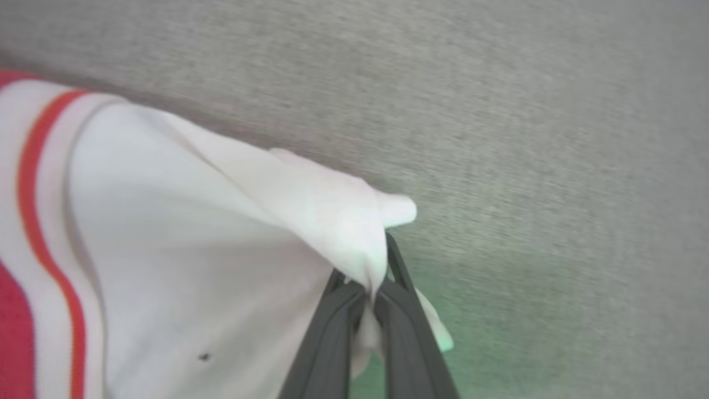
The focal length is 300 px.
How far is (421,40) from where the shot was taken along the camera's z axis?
0.396 feet

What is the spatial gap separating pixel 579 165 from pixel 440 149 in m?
0.07

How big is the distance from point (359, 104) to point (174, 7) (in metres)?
0.07

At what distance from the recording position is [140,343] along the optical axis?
90 millimetres

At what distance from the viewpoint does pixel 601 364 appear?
0.382ft

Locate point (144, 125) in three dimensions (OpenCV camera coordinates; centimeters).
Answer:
(-6.2, -2.2, 8.9)

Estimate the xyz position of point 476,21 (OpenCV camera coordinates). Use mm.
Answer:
(53, -78, 128)

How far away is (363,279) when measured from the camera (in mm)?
80

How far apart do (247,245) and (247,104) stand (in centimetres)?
4.8

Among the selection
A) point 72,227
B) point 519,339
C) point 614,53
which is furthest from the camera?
point 614,53

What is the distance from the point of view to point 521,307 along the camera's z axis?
113 mm

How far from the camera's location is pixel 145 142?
89 mm

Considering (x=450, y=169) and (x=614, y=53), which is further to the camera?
(x=614, y=53)

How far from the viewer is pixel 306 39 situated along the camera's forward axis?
11.2cm

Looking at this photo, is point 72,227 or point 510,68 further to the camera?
point 510,68

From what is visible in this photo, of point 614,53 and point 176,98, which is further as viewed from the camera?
point 614,53

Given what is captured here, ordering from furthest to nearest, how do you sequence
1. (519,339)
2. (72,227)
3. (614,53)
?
1. (614,53)
2. (519,339)
3. (72,227)

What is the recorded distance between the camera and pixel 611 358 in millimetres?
118

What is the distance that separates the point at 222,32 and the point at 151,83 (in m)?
0.03

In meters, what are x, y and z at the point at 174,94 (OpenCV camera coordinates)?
(-0.060, -0.035, 0.101)

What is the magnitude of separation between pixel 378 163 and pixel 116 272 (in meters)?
0.09

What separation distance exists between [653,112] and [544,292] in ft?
0.37

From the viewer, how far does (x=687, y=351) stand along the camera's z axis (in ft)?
0.42
